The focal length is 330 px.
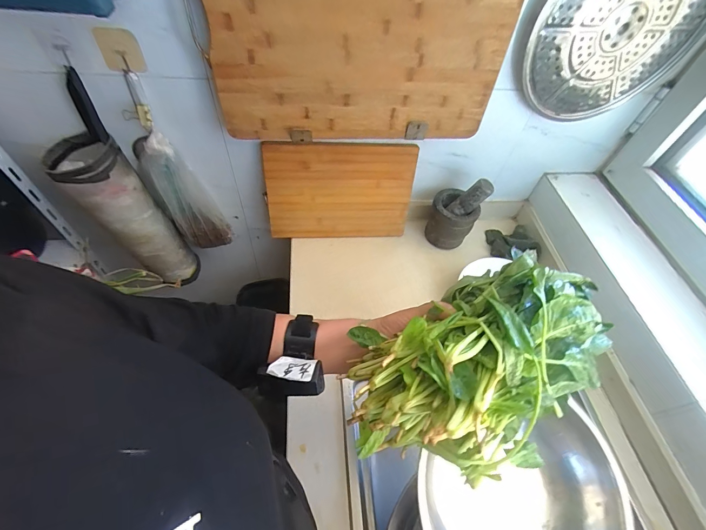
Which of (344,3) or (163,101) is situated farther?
(163,101)

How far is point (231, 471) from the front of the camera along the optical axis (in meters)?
0.224

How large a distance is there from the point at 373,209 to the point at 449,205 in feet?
0.573

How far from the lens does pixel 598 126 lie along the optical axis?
69.3 cm

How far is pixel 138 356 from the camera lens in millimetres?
225

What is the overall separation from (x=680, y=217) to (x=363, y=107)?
670 millimetres

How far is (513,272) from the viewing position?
34.8cm

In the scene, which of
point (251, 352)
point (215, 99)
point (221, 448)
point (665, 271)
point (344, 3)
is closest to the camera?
point (221, 448)

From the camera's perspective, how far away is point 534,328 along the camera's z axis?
30.5 centimetres

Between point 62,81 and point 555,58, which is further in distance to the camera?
point 555,58

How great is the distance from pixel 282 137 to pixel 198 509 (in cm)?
55.2

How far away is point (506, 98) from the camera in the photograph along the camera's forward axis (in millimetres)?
611

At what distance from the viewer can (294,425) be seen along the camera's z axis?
522 mm

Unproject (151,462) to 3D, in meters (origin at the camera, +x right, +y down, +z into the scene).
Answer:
(-0.115, 0.113, 0.189)

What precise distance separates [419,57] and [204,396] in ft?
1.797

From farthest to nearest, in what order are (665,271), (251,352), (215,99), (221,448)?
(665,271), (215,99), (251,352), (221,448)

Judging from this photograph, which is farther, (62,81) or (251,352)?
(62,81)

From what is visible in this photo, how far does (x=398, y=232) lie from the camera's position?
79.2cm

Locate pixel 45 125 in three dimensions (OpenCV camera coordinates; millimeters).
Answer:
(-520, -236, 561)

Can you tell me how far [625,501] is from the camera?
1.404ft

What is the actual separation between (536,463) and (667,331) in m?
0.422

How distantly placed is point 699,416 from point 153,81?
3.192ft

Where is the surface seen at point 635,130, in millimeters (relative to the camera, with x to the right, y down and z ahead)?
(606, -287, 709)
